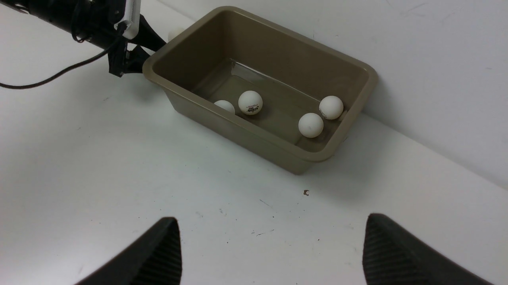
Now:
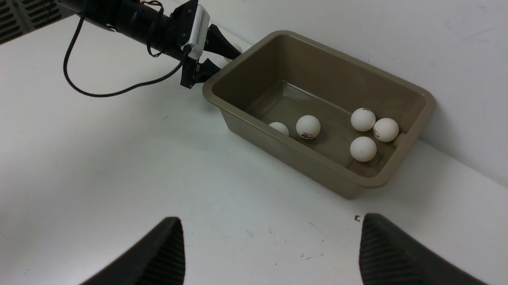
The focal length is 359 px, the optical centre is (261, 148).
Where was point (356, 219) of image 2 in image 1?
[305, 193]
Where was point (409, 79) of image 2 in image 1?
[352, 55]
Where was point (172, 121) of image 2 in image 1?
[114, 104]
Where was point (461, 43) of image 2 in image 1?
[398, 18]
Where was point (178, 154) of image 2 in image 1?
[122, 138]
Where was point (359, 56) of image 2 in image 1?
[304, 33]
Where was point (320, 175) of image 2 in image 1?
[268, 152]
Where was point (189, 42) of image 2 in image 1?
[124, 18]
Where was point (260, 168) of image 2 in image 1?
[209, 148]
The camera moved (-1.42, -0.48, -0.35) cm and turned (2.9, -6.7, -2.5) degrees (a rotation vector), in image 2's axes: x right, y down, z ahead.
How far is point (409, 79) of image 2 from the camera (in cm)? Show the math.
In image 1: (352, 55)
Lens distortion: small
Corrected for the turn = (352, 55) rotated by (-2.9, 6.7, 2.5) degrees = (401, 76)
Disparity in x = 401 - 409 = -8 px, too small to triangulate
Estimated depth: about 57.7 cm
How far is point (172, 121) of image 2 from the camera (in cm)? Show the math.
In image 1: (114, 104)
Lens distortion: small
Corrected for the turn = (114, 104) rotated by (-2.9, 6.7, 2.5) degrees = (163, 119)
Disparity in x = 163 - 172 = -9 px, too small to triangulate
Estimated depth: about 64.2 cm
